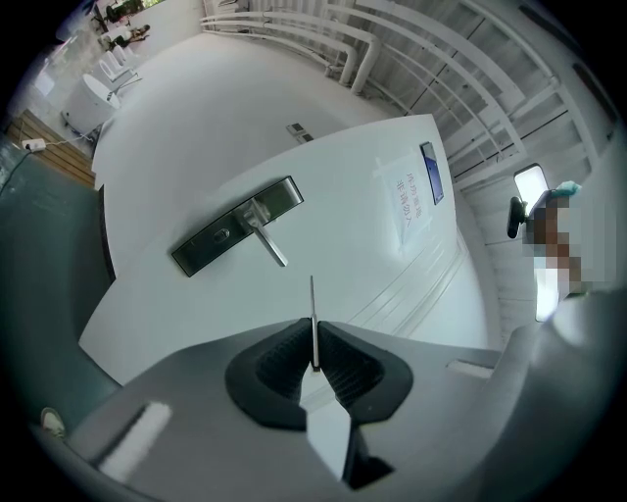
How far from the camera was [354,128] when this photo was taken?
35.1cm

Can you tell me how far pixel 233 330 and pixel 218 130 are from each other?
1.082 meters

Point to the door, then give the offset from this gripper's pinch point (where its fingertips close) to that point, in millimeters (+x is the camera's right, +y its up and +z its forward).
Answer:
(372,256), offset (188, 25, 358)

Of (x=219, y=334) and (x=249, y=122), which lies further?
(x=249, y=122)

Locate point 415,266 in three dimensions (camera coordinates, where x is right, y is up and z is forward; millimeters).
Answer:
(460, -83, 585)

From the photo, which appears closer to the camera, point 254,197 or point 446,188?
point 254,197

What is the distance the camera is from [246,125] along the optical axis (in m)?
0.706

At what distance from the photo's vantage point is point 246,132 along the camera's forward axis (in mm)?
699

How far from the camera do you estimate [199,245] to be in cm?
26.5

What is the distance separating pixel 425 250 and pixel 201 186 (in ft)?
3.741

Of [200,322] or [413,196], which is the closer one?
[200,322]

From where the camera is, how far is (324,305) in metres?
0.437

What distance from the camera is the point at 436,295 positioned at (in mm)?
692

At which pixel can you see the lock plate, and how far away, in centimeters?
[236, 228], 29.1 centimeters

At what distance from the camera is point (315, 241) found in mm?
380

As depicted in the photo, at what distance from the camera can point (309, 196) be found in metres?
0.348

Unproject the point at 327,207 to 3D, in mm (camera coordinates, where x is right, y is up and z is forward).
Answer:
(37, 104, 372)

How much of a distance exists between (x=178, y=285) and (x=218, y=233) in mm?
166

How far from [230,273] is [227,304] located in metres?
0.085
